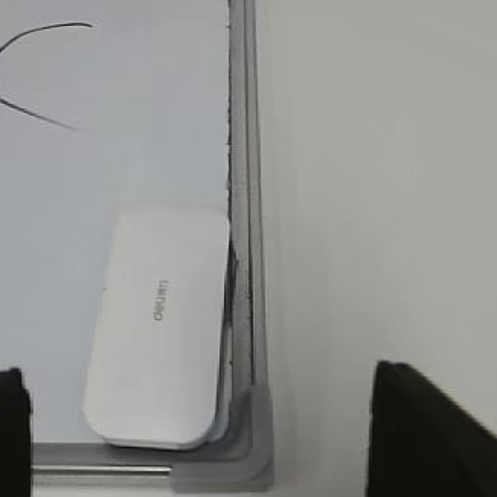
(1) Do you know how wide the eraser is, in cm? No need to be exact. Spell it out.
Solution: Six centimetres.
(2) Please tell me the depth of the eraser as seen from the camera. [cm] No need to be exact. Spell it out.
Solution: Thirty-five centimetres.
